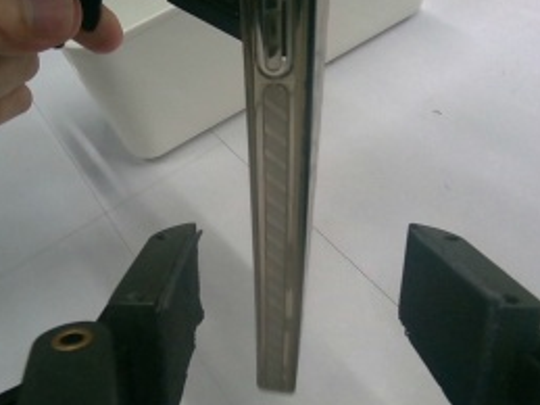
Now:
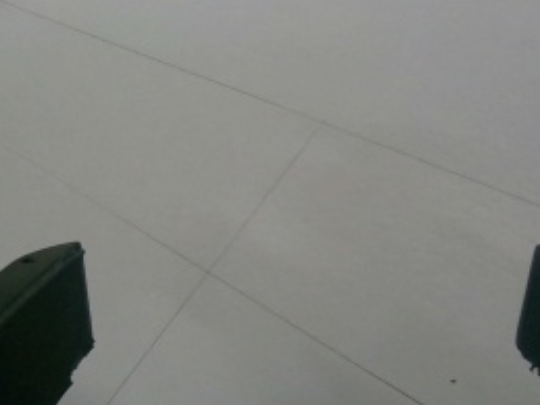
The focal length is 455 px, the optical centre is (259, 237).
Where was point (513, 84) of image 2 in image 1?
out of view
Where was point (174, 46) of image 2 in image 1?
hidden
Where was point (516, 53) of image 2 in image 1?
out of view
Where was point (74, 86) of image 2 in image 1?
[320, 332]
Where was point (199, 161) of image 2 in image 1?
out of view
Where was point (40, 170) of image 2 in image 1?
out of view
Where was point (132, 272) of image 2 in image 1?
out of view
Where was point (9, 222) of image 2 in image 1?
out of view
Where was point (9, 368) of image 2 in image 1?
on the gripper
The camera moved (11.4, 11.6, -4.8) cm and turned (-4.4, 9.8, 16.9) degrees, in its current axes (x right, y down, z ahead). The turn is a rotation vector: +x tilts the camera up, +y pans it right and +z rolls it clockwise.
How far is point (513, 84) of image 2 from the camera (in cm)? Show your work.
Match in image 1: out of view, so can't triangulate
Depth ~ 21.3 cm
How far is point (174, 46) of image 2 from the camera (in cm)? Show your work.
Match in image 1: hidden, so can't triangulate
Depth ~ 27.4 cm
